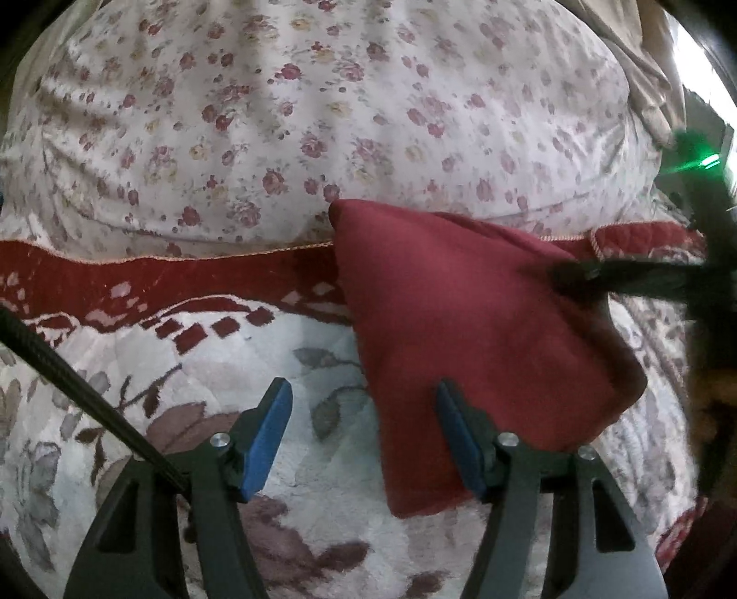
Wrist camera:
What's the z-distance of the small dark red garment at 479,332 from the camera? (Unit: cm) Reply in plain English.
Looking through the camera, the small dark red garment at 479,332 is about 13.6 centimeters away.
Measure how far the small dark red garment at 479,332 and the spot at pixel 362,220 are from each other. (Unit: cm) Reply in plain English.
The actual distance between the small dark red garment at 479,332 and the spot at pixel 362,220 is close to 13.6 centimeters.
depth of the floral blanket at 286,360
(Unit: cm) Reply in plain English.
The floral blanket at 286,360 has a depth from the camera of 19.5 centimeters.
